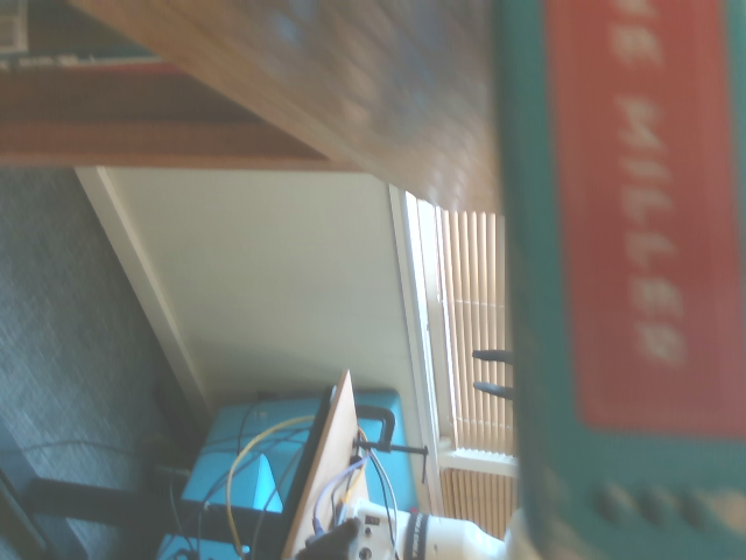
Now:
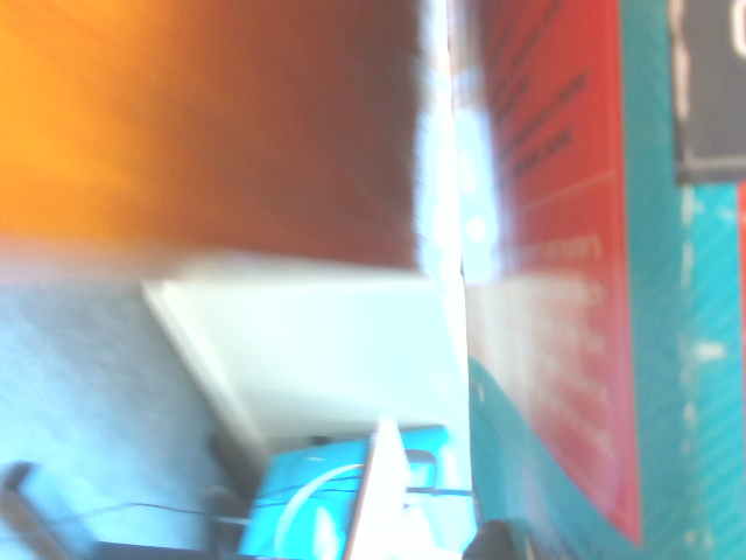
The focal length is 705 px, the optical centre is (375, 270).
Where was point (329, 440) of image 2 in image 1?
[276, 396]
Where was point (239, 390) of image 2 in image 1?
[188, 339]
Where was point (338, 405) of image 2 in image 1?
[288, 362]
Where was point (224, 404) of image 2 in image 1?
[172, 352]
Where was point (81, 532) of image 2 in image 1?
[22, 467]
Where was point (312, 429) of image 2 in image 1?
[261, 385]
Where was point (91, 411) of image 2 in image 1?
[38, 345]
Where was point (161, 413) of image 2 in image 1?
[109, 355]
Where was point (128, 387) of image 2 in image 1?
[78, 326]
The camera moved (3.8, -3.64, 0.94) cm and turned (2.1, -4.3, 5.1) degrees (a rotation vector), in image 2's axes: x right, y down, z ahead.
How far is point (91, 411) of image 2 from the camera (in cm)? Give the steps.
In image 1: (38, 345)
Lens distortion: small
Corrected for the turn = (38, 345) rotated by (-2.1, 4.3, -5.1) degrees = (108, 395)
Disparity in x = 108 - 91 = 17 px
Pixels from centre = 108 - 375 = -267 px
Depth = (focal length × move right - pixels from centre × move ahead) / disparity = (705 × 3.8 - (-267) × 0.94) / 17 = (2679 - (-250.98)) / 17 = 2929.98 / 17 = 172.4 cm
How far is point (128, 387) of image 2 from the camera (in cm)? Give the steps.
In image 1: (78, 326)
Lens distortion: small
Corrected for the turn = (78, 326) rotated by (-2.1, 4.3, -5.1) degrees = (144, 373)
Disparity in x = 144 - 128 = 16 px
Pixels from centre = 144 - 375 = -231 px
Depth = (focal length × move right - pixels from centre × move ahead) / disparity = (705 × 3.8 - (-231) × 0.94) / 16 = (2679 - (-217.14)) / 16 = 2896.14 / 16 = 181.0 cm
